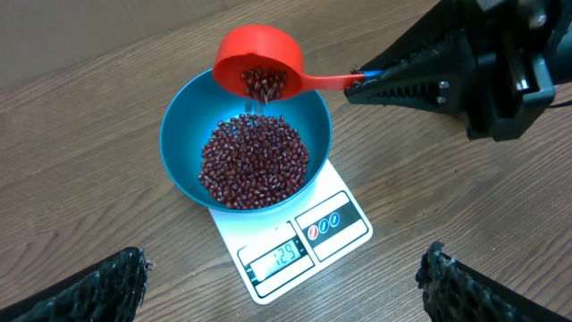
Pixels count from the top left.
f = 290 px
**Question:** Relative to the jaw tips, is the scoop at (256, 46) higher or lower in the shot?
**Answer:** higher

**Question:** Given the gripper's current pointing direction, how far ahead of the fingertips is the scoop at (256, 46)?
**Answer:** 11.9 cm

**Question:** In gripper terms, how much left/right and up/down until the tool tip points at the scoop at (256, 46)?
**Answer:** 1.8 cm left; 5.7 cm up

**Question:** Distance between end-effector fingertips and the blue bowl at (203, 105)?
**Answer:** 27.0 cm

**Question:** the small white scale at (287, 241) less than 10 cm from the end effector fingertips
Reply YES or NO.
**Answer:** NO

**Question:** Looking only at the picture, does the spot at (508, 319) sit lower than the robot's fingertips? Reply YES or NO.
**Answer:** YES

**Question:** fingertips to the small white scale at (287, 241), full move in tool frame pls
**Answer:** 0.1 cm right; 14.7 cm down; 17.8 cm forward

